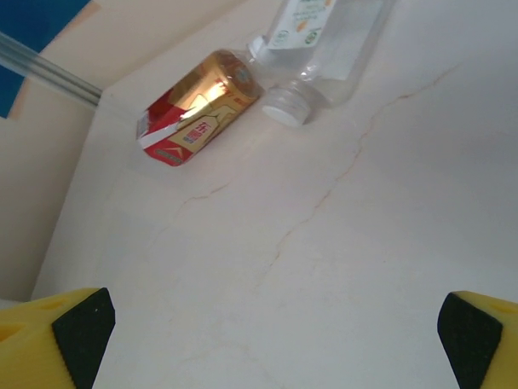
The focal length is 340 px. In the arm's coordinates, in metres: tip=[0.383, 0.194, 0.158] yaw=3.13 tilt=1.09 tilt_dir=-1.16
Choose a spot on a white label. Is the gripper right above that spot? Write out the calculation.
White label: at (311, 2)
Going straight down, the gripper lands at: (425, 333)
Offset right in the image ≈ -0.027 m
Offset up in the image ≈ 0.258 m
Image right, in the arm's axes = (cos(yaw), sin(yaw)) = (cos(3.13), sin(3.13)) = (-1.000, 0.012)
Image up, in the arm's axes = (-sin(yaw), cos(yaw)) = (-0.012, -1.000)
Move = offset right * image right + offset up * image up = -0.027 * (-1.000, 0.012) + 0.258 * (-0.012, -1.000) = (0.024, -0.258) m
Target = tip + move = (0.383, 0.194) + (0.024, -0.258) = (0.407, -0.064) m
Length of the move = sqrt(0.024^2 + (-0.258)^2) = 0.259 m
Lined up (within 0.02 m)? 0.259 >= 0.02, so no
